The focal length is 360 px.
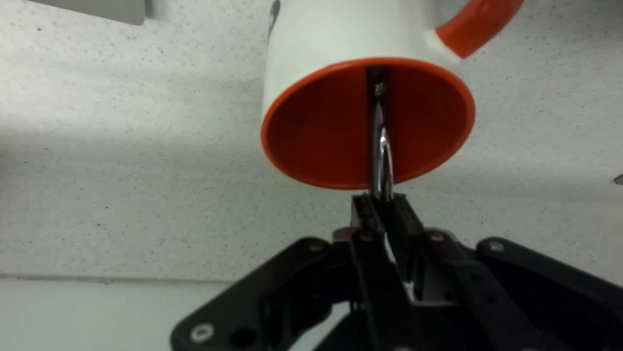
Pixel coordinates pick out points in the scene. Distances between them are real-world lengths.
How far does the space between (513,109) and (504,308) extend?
23.2 cm

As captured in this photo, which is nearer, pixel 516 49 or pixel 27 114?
pixel 516 49

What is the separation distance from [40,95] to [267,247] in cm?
20.6

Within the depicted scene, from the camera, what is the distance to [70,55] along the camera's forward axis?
0.225 m

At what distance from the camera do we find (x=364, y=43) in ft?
0.365

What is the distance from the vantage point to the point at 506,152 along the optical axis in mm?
323

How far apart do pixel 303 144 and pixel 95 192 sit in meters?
0.238

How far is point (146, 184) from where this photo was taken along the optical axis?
1.075 ft

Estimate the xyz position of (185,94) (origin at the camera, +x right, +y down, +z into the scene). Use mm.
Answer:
(-92, -59, 255)

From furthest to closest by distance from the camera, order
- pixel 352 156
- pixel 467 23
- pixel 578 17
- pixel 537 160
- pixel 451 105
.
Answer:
pixel 537 160 → pixel 578 17 → pixel 352 156 → pixel 451 105 → pixel 467 23

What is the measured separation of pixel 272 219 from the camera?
0.332 m

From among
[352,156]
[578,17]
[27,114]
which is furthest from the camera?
[27,114]

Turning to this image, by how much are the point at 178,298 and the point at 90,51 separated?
19.0cm

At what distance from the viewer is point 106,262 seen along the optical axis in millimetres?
288

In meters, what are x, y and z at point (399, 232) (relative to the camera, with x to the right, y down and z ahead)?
(0.036, 0.023, 0.149)

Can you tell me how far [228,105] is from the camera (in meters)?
0.264

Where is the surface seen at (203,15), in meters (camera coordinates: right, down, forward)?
(-0.062, -0.091, 0.202)

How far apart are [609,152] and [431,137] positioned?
271 mm

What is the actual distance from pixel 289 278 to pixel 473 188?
1.071 ft

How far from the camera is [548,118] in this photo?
282 mm

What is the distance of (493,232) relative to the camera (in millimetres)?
369

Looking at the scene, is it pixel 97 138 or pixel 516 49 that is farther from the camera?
pixel 97 138

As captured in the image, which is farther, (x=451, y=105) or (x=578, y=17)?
(x=578, y=17)
